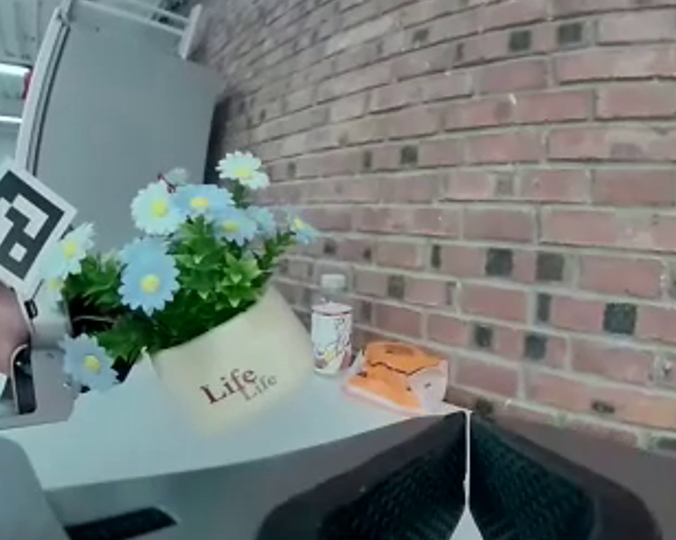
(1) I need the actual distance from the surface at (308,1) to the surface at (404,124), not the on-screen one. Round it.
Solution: 0.59 meters
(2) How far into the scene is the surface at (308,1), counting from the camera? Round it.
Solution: 0.82 meters
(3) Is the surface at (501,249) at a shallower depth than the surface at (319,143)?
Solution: Yep
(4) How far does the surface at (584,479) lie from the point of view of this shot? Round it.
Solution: 0.05 meters
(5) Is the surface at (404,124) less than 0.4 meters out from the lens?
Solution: Nope
